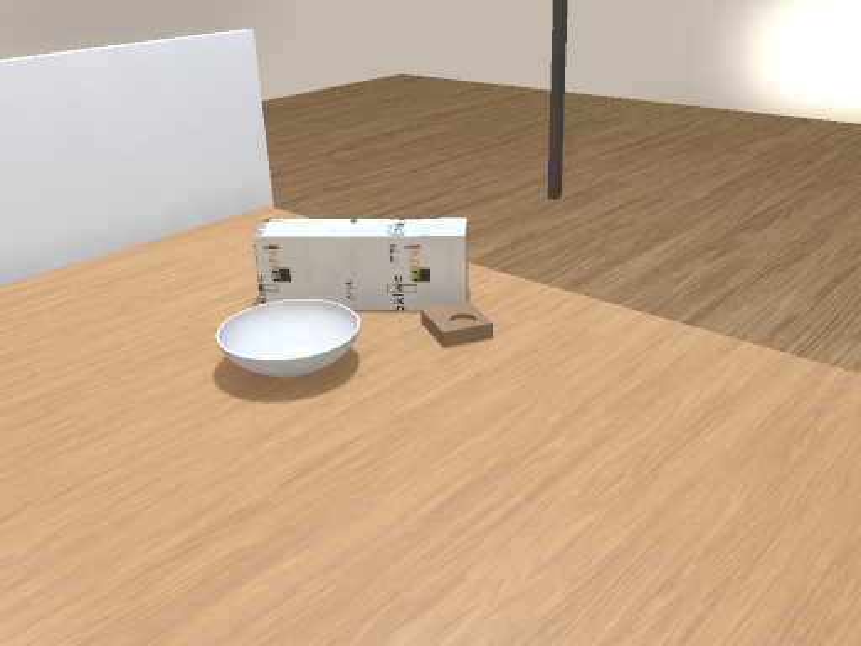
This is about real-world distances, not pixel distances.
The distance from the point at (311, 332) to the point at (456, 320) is 164 mm.
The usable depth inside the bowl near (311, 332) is 40 mm.
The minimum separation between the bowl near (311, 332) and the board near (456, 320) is 89 mm.
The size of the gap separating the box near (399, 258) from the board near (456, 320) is 11 mm.
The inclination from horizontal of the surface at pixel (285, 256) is 90°.
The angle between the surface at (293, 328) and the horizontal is 38°.
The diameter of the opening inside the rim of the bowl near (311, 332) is 146 mm.
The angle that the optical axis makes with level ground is 25°.
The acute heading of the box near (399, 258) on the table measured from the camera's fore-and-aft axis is 84°.
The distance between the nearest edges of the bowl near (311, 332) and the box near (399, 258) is 64 mm.
